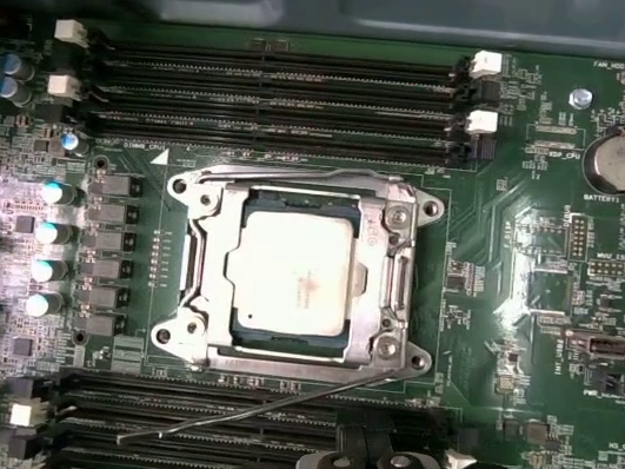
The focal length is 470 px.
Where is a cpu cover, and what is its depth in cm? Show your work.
Position in the image: (396, 283)
Edges: (186, 263), (411, 282)
Size in the image = √((411 − 186)² + (282 − 263)²) = 226 px
Physical size ≈ 8.1 cm
Depth = focal length × physical size ÷ size in the image = 470 × 8.1 ÷ 226 = 16.8 cm
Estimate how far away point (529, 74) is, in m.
0.17
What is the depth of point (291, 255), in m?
0.17
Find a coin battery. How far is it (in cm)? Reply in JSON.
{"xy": [619, 160], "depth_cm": 16.5}
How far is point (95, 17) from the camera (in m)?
0.18
